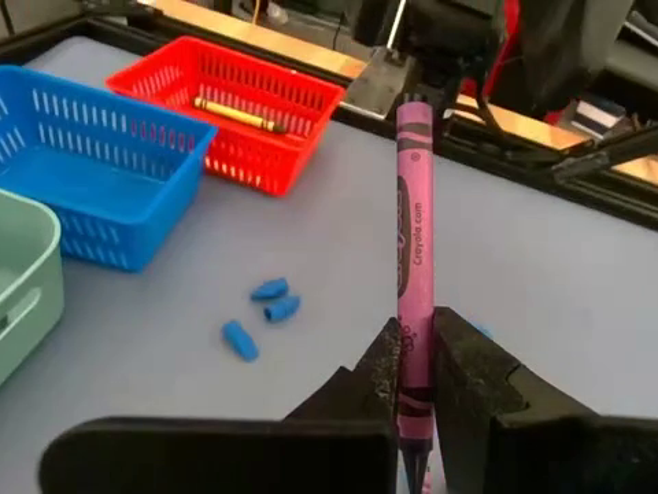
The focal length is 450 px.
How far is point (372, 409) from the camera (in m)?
0.060
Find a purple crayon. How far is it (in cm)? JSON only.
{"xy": [413, 111], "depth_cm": 10.5}
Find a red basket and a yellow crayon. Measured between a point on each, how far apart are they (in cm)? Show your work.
Red basket: pixel (193, 67), depth ~ 39.8 cm
Yellow crayon: pixel (206, 104), depth ~ 40.5 cm
Gap across the image ~ 3.2 cm
Depth gap = 40.5 - 39.8 = 0.7 cm
Total distance = sqrt(gap across the image**2 + depth gap**2) = sqrt(3.2**2 + 0.7**2) = 3.3 cm
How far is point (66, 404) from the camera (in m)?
0.213
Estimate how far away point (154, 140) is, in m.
0.316
